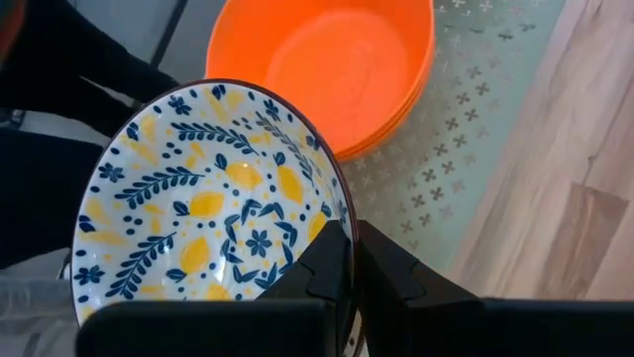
The 3D distance between pixel column 84, row 166 and the floral bowl @ column 198, row 207 comes to 714 millimetres.
In this photo, of pixel column 239, row 105 and the floral bowl @ column 198, row 207, the one closer to the camera is pixel column 239, row 105.
Measured from the camera, the farther of pixel column 573, row 152 and pixel column 84, row 166 is pixel column 84, row 166.
